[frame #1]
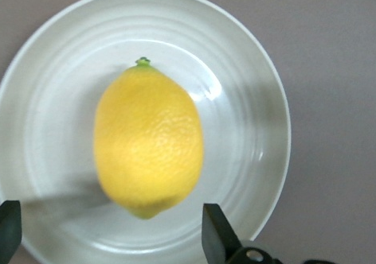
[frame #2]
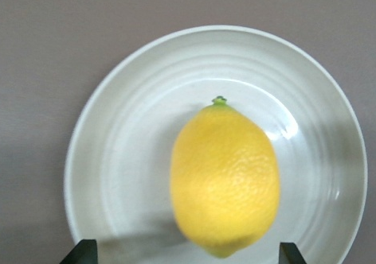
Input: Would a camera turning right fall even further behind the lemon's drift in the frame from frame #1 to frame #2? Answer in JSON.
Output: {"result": "no"}
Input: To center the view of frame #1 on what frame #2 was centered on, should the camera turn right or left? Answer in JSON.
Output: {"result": "left"}
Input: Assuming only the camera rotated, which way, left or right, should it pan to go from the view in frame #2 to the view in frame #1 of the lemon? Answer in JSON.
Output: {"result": "right"}
